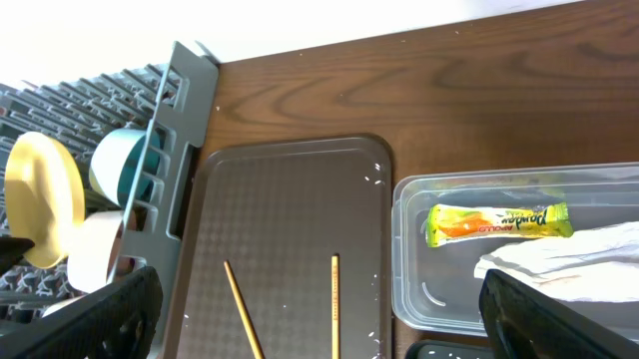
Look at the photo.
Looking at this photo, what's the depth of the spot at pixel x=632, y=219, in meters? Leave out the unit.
0.311
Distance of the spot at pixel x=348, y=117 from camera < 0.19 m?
No.
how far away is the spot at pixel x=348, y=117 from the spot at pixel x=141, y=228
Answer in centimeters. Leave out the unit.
32.6
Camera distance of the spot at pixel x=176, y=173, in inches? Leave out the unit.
19.0
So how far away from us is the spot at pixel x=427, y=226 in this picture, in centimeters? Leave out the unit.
35.6
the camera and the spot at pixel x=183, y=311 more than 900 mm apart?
No.
